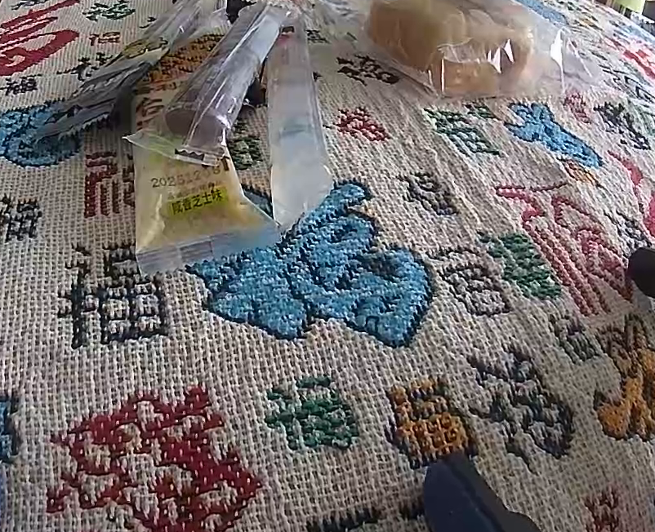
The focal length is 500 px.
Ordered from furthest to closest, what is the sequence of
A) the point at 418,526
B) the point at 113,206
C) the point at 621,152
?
the point at 621,152 → the point at 113,206 → the point at 418,526

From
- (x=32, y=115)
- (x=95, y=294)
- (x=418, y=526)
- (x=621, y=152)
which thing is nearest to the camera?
(x=418, y=526)

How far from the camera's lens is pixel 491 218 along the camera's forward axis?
0.619 ft

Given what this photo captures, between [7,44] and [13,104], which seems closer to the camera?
[13,104]

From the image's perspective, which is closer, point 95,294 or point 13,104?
point 95,294

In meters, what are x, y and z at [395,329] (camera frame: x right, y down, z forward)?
(0.020, 0.018, 0.144)

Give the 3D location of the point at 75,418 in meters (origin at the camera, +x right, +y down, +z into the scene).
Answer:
(-0.060, 0.037, 0.107)

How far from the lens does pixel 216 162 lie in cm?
14.6

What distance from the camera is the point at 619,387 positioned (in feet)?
0.47

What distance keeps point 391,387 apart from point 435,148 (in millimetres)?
120

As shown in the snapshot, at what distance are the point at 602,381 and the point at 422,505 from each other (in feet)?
0.26

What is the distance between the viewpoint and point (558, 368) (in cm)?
14.6

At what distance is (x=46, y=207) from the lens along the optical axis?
15.3 cm

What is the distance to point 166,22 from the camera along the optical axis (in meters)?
0.23

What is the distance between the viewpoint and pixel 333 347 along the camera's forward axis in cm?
13.6

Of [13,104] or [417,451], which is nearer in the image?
[417,451]

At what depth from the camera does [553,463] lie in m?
0.12

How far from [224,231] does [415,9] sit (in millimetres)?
163

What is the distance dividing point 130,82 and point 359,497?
6.53 inches

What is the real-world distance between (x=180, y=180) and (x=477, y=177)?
4.81 inches

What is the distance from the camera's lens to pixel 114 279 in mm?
138

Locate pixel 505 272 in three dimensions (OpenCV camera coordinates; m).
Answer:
(0.063, 0.001, 0.169)

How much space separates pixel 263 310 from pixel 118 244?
0.05 metres
